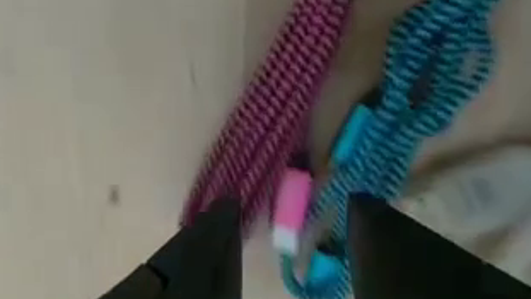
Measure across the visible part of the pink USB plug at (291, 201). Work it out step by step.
Actual size ≈ 2.6 cm
Opposite edges: (279, 252), (300, 169)
Size in pixels = √((300 − 279)² + (252 − 169)²) = 86 px
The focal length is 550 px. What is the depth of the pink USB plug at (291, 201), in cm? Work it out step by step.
Depth = focal length × actual size / size in pixels = 550 × 2.6 / 86 = 16.6 cm
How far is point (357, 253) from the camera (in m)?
0.096
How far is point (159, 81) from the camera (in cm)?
15.9
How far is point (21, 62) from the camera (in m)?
0.161
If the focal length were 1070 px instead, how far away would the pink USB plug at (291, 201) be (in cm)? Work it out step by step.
Depth = focal length × actual size / size in pixels = 1070 × 2.6 / 86 = 32.3 cm
